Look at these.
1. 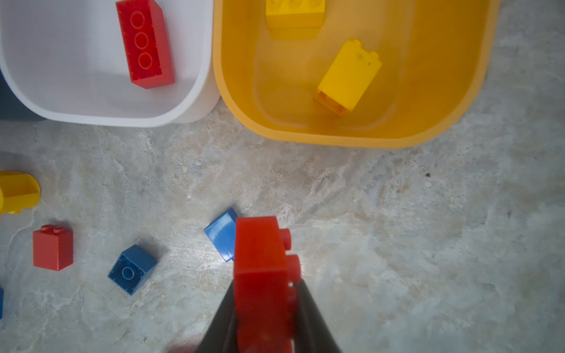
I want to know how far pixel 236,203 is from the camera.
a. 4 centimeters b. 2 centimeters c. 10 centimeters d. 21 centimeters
d.

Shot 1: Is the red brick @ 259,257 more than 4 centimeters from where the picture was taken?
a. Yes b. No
a.

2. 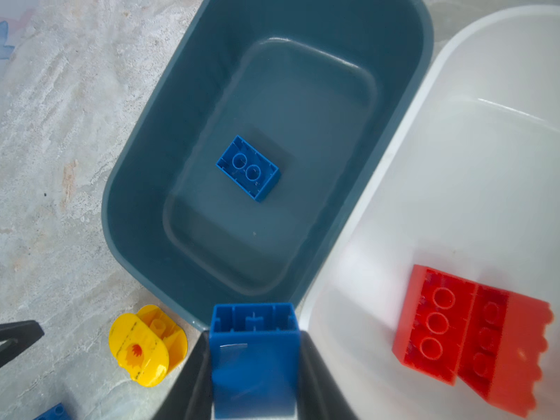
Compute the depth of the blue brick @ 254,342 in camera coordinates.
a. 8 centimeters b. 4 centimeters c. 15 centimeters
a.

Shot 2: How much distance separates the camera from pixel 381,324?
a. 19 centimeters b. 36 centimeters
a.

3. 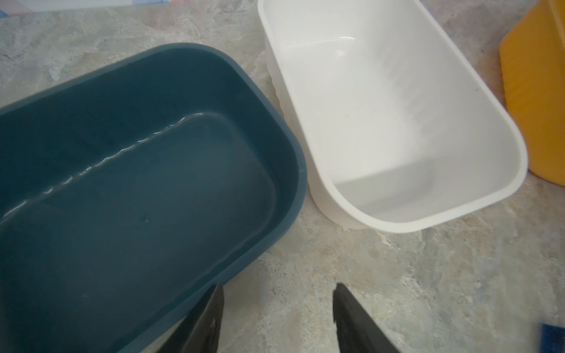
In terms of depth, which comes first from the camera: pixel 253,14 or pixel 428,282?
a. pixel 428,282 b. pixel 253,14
a.

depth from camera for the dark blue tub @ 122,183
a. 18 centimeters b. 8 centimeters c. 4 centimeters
a.

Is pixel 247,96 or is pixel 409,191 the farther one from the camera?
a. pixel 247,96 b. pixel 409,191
b.

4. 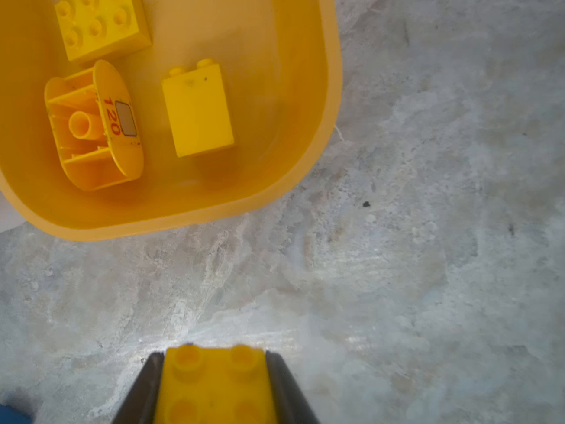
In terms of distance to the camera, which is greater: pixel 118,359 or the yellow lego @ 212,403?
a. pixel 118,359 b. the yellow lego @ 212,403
a.

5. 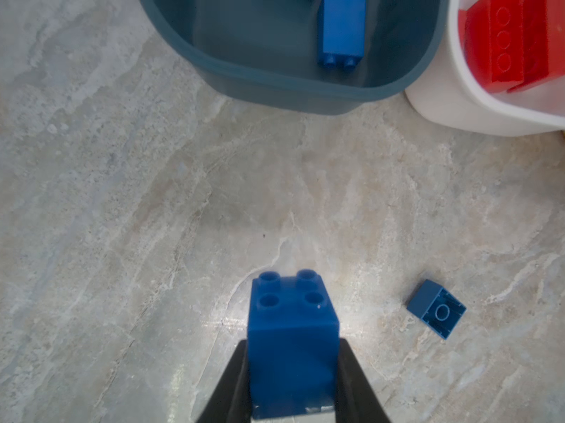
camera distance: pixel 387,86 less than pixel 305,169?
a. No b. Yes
b.

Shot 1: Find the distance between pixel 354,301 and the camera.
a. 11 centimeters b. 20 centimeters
b.

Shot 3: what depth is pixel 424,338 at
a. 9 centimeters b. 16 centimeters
b.

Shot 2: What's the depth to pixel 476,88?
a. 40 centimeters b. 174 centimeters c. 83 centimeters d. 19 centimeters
d.

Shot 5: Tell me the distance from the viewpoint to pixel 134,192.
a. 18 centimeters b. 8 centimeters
a.

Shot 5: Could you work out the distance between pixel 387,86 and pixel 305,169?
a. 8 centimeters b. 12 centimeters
a.

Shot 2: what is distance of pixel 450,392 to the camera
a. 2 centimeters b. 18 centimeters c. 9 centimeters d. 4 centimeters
b.

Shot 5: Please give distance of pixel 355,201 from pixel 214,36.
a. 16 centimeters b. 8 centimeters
a.

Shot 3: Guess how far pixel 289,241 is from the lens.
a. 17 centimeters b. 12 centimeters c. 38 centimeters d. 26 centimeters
a.

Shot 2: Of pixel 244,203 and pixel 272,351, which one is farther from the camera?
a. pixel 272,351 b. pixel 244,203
b.

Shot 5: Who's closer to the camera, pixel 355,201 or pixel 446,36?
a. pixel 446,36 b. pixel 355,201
a.

